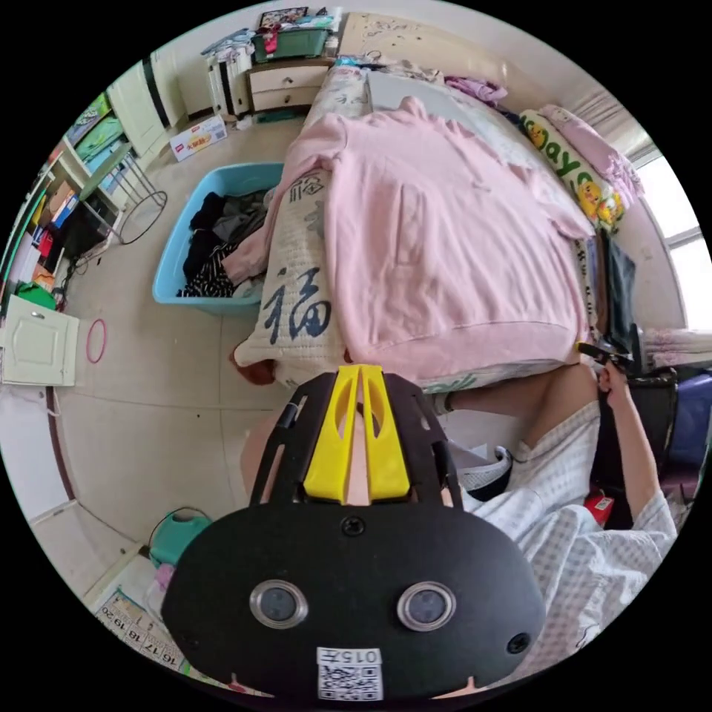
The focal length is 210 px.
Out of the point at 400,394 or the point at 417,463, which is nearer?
the point at 417,463

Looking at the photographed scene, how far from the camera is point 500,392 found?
0.610 m

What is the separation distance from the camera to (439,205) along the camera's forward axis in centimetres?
29.2

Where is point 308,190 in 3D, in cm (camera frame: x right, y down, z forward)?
(-8.9, -30.6, 28.8)

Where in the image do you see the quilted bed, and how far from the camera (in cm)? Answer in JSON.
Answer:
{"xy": [297, 297], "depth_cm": 26.1}

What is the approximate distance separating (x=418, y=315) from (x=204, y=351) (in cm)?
84.3

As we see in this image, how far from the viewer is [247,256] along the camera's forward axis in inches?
20.14

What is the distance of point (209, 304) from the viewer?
46.5 centimetres

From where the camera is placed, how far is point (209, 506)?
65.5cm

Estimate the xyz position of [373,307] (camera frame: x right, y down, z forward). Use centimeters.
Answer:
(2.0, -7.1, 26.1)

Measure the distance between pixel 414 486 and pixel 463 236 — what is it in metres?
0.394

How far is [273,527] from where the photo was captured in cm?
4.4

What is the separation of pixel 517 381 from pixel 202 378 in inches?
45.36

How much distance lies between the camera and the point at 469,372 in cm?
33.6

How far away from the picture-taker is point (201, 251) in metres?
0.524

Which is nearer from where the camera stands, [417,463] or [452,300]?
[417,463]

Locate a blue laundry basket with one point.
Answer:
(178,252)

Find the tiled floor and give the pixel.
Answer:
(149, 400)

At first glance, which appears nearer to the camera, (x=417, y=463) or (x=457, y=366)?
(x=417, y=463)

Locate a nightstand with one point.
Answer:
(285, 78)

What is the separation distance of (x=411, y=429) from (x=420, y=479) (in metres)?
0.023
